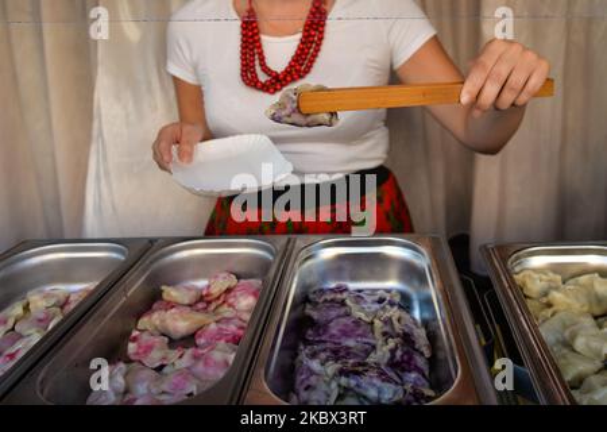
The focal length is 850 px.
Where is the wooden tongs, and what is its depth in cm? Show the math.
Pixel: (387, 97)
Endpoints: (298, 103), (552, 87)
Apparent size = √((552 - 298)² + (103 - 87)²) = 255 px
Physical size ≈ 24.1 cm
Distance from the camera = focal length · physical size / apparent size = 850 · 24.1 / 255 = 80.3 cm
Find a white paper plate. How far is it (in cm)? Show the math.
Pixel: (232, 166)
Endpoints: (173, 173), (287, 161)
Apparent size = √((287 - 173)² + (173 - 161)²) = 115 px
Physical size ≈ 13.4 cm
Distance from the camera = focal length · physical size / apparent size = 850 · 13.4 / 115 = 99.0 cm
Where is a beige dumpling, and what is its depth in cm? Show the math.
Pixel: (575, 365)
Endpoints: (551, 348), (592, 374)
Apparent size = √((592 - 551)² + (374 - 348)²) = 49 px
Physical size ≈ 4.7 cm
Distance from the camera = focal length · physical size / apparent size = 850 · 4.7 / 49 = 81.5 cm
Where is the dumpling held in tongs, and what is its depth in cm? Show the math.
Pixel: (293, 110)
Endpoints: (271, 105), (337, 116)
Apparent size = √((337 - 271)² + (116 - 105)²) = 67 px
Physical size ≈ 6.9 cm
Distance from the camera = focal length · physical size / apparent size = 850 · 6.9 / 67 = 87.5 cm
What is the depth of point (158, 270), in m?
0.971
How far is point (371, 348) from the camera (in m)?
0.851
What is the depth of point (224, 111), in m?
1.001
